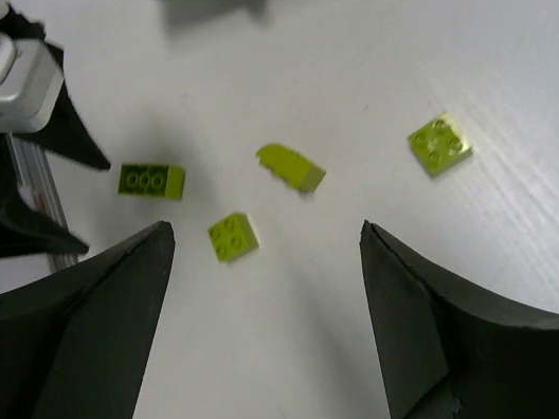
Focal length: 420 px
If a line-scan sensor read this frame column by column starting from the right edge, which would it capture first, the flat square brick seen at (439, 144) or the sloped brick seen at (291, 166)?
(A) the flat square brick
(B) the sloped brick
=> (A)
Suppose the flat square brick seen at (439, 144) gets flicked horizontally so it leaves the picture as soon as possible. Does it go right or left?
(A) right
(B) left
=> (A)
